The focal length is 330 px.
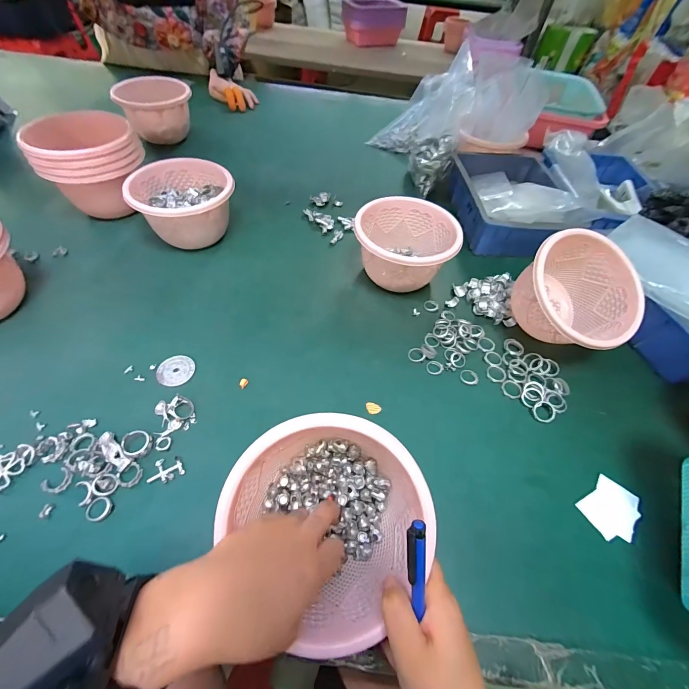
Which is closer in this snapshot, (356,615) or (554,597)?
(356,615)

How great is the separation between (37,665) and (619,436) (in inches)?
19.83

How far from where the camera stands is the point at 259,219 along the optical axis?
1.936 ft

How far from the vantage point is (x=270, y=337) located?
437 millimetres

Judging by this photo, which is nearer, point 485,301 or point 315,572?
point 315,572

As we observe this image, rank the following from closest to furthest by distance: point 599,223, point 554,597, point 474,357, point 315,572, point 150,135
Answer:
point 315,572
point 554,597
point 474,357
point 599,223
point 150,135

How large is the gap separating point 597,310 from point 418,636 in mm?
452

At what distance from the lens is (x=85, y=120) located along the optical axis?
496 mm

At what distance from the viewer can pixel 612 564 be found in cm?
31.1

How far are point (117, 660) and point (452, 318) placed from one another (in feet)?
1.50

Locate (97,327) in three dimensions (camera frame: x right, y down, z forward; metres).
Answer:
(-0.325, -0.022, 0.434)

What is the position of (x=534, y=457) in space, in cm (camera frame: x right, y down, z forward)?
(21.1, 12.6, 36.7)

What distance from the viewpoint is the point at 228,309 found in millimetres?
457

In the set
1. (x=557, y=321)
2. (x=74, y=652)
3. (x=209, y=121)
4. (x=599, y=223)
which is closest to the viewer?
(x=74, y=652)

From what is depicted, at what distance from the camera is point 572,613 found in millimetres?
290

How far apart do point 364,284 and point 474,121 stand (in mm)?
440

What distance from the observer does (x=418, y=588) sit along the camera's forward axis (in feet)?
0.68

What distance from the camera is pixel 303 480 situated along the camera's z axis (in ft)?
0.99

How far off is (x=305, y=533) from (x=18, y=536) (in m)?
0.27

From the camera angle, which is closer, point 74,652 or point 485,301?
point 74,652

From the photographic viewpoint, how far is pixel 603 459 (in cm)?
36.7

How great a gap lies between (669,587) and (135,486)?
507 millimetres

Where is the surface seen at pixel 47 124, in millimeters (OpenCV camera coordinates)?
(-441, -326, 490)
